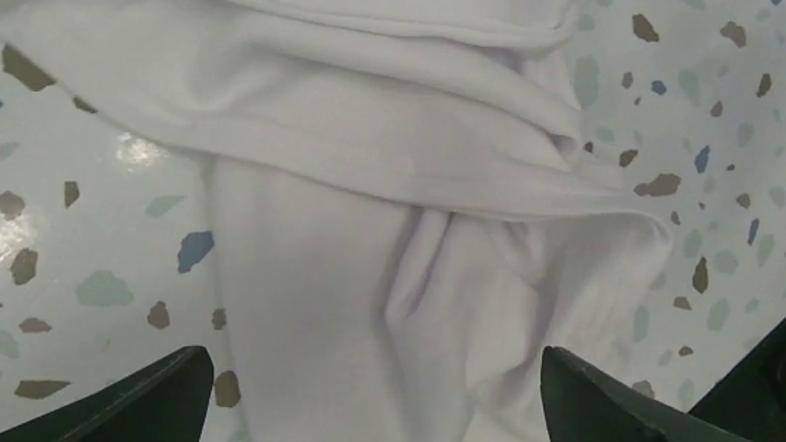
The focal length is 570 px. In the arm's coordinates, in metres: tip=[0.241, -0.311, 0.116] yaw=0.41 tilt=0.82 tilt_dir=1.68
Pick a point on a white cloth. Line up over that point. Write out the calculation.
White cloth: at (363, 64)
Going straight down, the gripper lands at: (314, 308)
Error right in the image ≈ 0.017 m
Error up in the image ≈ 0.096 m
Image right, in the arm's axes = (cos(yaw), sin(yaw)) = (cos(0.41), sin(0.41)) = (0.917, 0.399)
Image up, in the arm's axes = (-sin(yaw), cos(yaw)) = (-0.399, 0.917)
Move = error right · image right + error up · image up = 0.017 · (0.917, 0.399) + 0.096 · (-0.399, 0.917) = (-0.023, 0.095) m
New position = tip + move = (0.241, -0.311) + (-0.023, 0.095) = (0.218, -0.216) m
Distance to move = √((-0.023)² + 0.095²) = 0.098 m
Lined up to begin with (within 0.02 m)? 0.098 ≥ 0.02, so no
